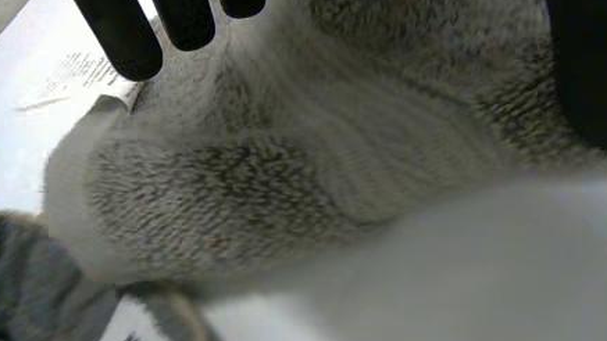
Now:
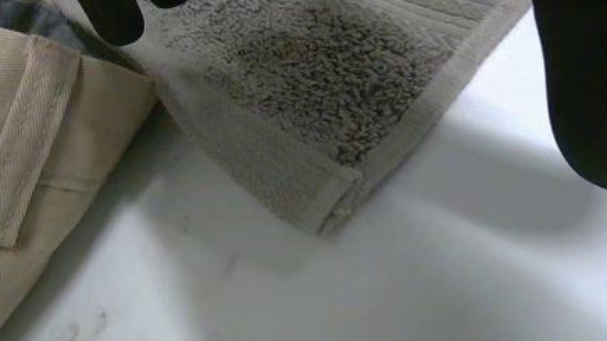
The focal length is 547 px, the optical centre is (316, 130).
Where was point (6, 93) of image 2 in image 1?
out of view
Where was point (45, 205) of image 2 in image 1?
out of view
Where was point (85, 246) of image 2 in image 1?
out of view
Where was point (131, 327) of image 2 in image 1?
out of view
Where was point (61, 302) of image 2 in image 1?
out of view
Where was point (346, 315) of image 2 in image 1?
out of view
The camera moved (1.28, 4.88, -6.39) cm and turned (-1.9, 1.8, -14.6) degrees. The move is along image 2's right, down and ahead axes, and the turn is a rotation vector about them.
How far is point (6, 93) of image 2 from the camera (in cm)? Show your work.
Same point in image 1: out of view, so can't triangulate
Depth ≈ 13.8 cm
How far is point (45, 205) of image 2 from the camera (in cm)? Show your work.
Same point in image 1: out of view, so can't triangulate
Depth ≈ 14.6 cm
